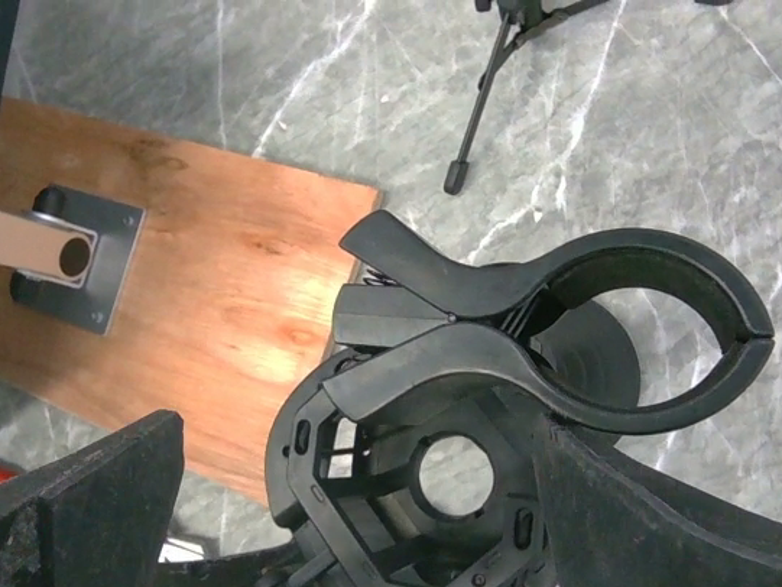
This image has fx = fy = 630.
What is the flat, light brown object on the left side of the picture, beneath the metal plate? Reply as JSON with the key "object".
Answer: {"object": "wooden board"}
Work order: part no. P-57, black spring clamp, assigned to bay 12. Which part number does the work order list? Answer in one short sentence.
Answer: The work order lists part number P-57.
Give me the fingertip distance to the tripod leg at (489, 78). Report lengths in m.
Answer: 0.286
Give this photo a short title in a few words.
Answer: Black clamp over a marbled floor
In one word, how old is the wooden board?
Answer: Unknown
